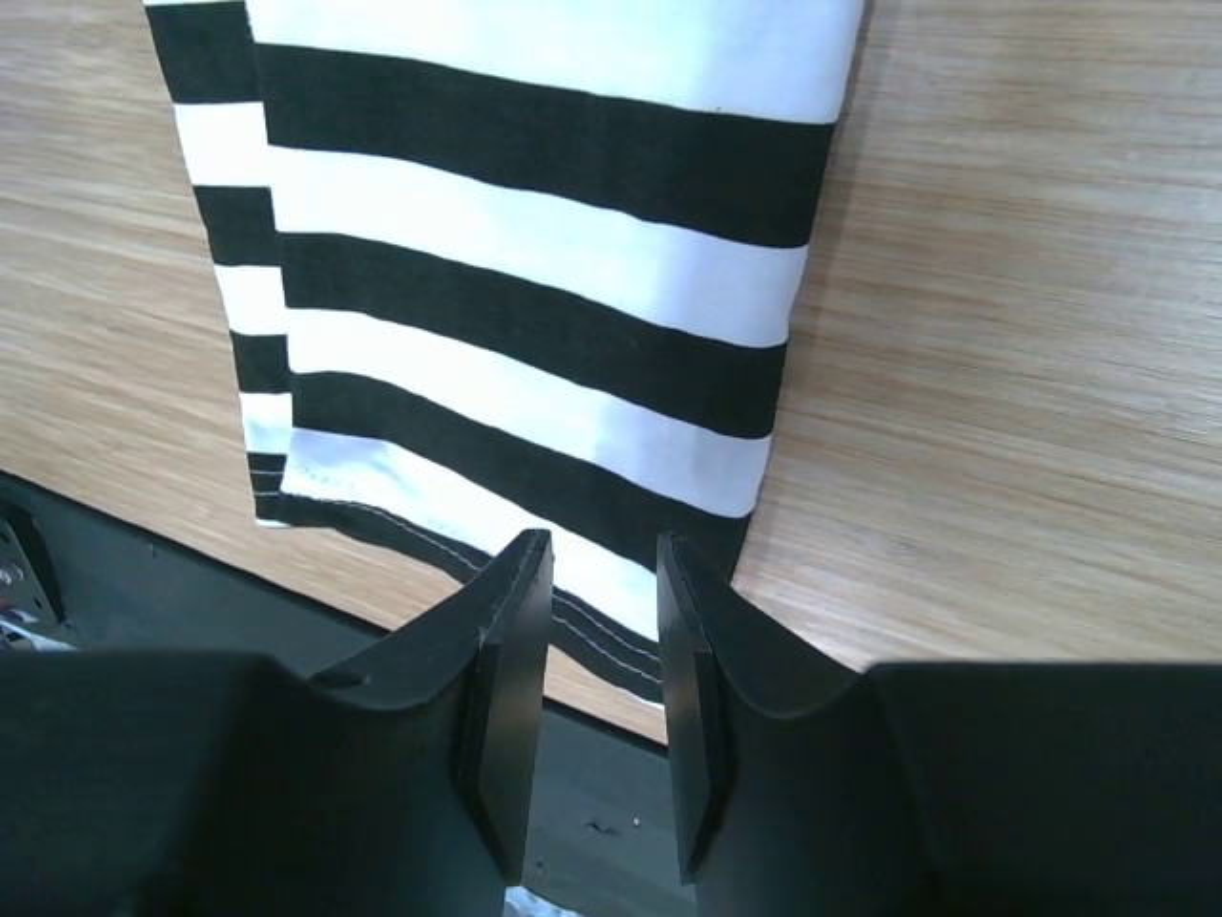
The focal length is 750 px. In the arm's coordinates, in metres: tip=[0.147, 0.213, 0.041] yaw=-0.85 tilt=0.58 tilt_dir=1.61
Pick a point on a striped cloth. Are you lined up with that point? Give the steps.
Striped cloth: pixel (541, 205)
Going straight down, the gripper lands at: (639, 502)
Offset right in the image ≈ -0.023 m
Offset up in the image ≈ 0.060 m
Image right, in the arm's axes = (cos(yaw), sin(yaw)) = (cos(-0.85), sin(-0.85)) = (0.660, -0.751)
Image up, in the arm's axes = (-sin(yaw), cos(yaw)) = (0.751, 0.660)
Move = offset right × image right + offset up × image up = -0.023 × (0.660, -0.751) + 0.060 × (0.751, 0.660) = (0.030, 0.057) m
Goal = tip + move = (0.147, 0.213) + (0.030, 0.057) = (0.177, 0.270) m
Length of the move = √(0.030² + 0.057²) = 0.064 m
Lined up (within 0.02 m)? 0.064 ≥ 0.02, so no
